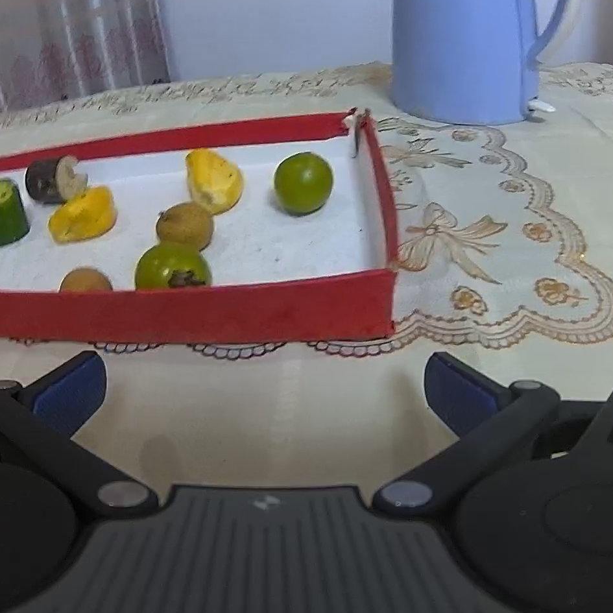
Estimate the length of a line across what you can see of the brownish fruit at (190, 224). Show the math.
True size ≈ 3.0 cm
Opposite edges: (159, 217), (213, 230)
Size in the image = √((213 − 159)² + (230 − 217)²) = 56 px
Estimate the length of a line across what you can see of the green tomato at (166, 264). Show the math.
True size ≈ 3.2 cm
Opposite edges: (136, 266), (207, 263)
Size in the image = √((207 − 136)² + (266 − 263)²) = 71 px
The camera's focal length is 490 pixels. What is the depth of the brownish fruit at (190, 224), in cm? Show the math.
Depth = focal length × true size / size in the image = 490 × 3.0 / 56 = 26.2 cm
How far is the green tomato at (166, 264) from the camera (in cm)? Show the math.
Depth = focal length × true size / size in the image = 490 × 3.2 / 71 = 22.1 cm
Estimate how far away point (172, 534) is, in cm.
4.9
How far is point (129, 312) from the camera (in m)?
0.190
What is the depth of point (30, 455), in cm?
6.2
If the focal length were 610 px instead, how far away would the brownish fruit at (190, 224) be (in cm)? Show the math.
Depth = focal length × true size / size in the image = 610 × 3.0 / 56 = 32.7 cm
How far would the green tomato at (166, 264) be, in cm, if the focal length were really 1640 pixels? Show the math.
Depth = focal length × true size / size in the image = 1640 × 3.2 / 71 = 73.9 cm
